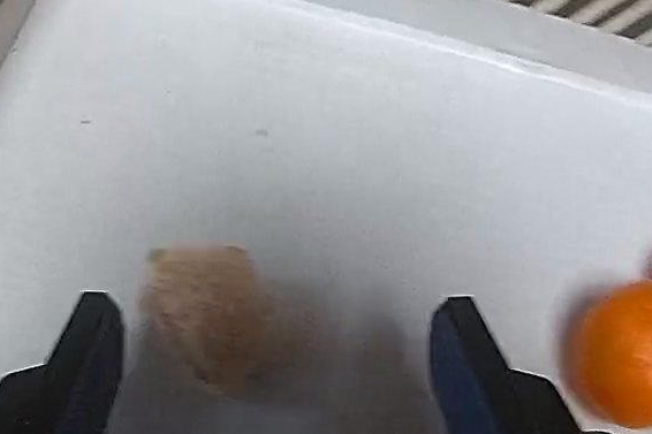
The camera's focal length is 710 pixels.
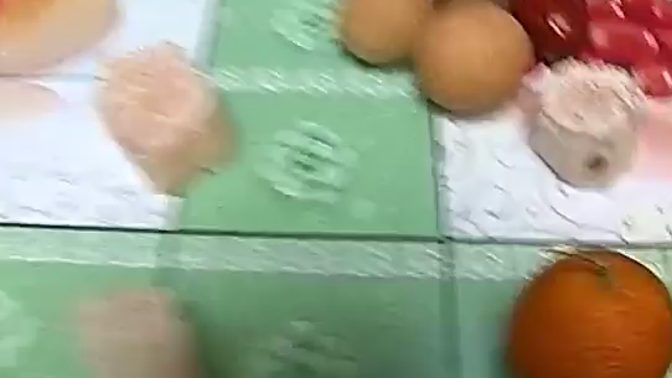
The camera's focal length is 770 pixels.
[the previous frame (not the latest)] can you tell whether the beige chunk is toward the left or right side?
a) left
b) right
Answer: a) left
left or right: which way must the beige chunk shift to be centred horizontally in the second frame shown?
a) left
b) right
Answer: b) right
